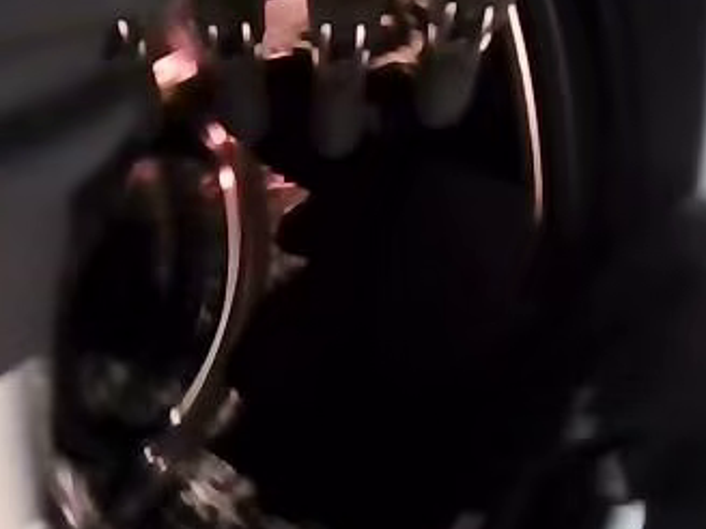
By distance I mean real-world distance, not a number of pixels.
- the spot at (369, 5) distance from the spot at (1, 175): 9 cm
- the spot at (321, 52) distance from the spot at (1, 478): 11 cm
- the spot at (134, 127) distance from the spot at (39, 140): 1 cm
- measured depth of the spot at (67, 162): 6 cm
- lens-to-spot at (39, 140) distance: 6 cm
